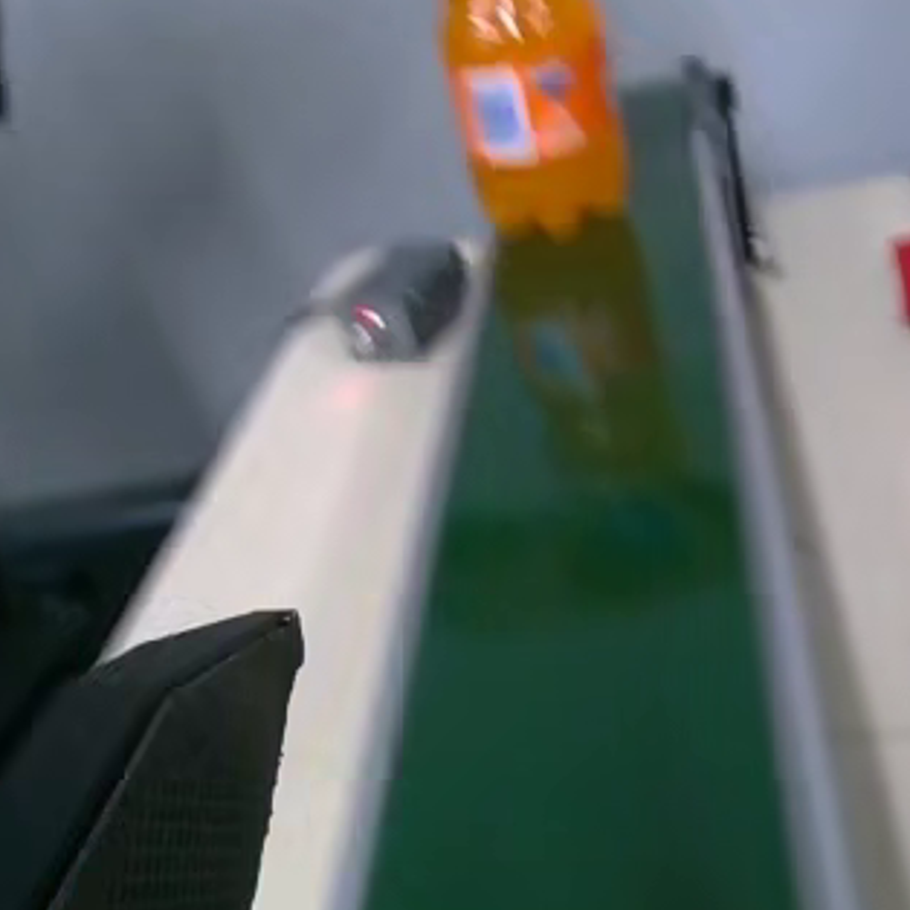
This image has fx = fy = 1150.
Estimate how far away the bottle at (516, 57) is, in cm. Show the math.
Physical span: about 6.3 cm
Opposite edges: (451, 69), (605, 43)
Span in the image = sqrt((605 - 451)^2 + (69 - 43)^2) = 156 px
Depth = focal length * physical span / span in the image = 1150 * 6.3 / 156 = 46.4 cm
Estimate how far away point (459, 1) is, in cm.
44.6
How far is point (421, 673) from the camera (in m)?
0.254
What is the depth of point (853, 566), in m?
0.370
